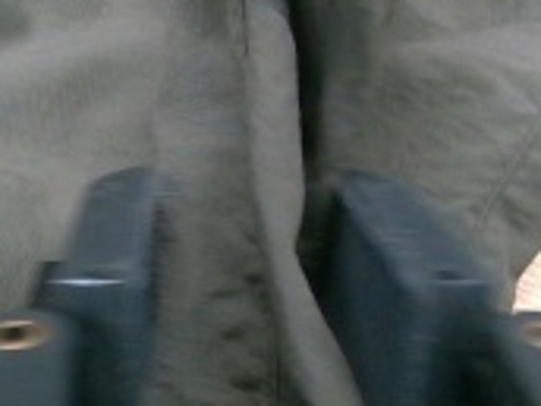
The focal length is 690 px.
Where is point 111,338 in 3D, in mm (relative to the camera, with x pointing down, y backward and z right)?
(15, -73, -17)

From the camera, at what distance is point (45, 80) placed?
12.6cm

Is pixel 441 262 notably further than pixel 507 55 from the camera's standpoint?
No

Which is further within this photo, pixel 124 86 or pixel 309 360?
pixel 124 86

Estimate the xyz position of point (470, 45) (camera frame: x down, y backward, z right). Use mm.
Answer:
(-30, -133, 37)

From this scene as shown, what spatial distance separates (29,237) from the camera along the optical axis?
0.11 meters

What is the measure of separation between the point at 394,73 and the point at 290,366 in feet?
0.20

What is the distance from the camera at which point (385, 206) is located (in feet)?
0.30

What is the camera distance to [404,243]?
8.2cm

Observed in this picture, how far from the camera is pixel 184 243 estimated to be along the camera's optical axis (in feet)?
0.32

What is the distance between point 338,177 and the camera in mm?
102

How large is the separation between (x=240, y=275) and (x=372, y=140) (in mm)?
37

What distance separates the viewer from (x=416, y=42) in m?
0.13

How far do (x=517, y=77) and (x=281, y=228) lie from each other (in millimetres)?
58

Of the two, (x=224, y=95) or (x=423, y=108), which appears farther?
(x=423, y=108)

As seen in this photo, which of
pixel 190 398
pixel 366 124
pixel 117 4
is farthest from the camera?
pixel 117 4

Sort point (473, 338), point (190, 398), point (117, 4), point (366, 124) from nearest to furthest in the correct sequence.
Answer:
1. point (473, 338)
2. point (190, 398)
3. point (366, 124)
4. point (117, 4)

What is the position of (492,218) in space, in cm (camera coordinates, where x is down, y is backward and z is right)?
(0.2, -11.3, 3.4)

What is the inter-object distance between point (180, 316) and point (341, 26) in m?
0.05

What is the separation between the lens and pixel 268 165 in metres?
0.09

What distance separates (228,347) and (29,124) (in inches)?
2.29

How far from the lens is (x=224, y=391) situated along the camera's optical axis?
3.73 inches
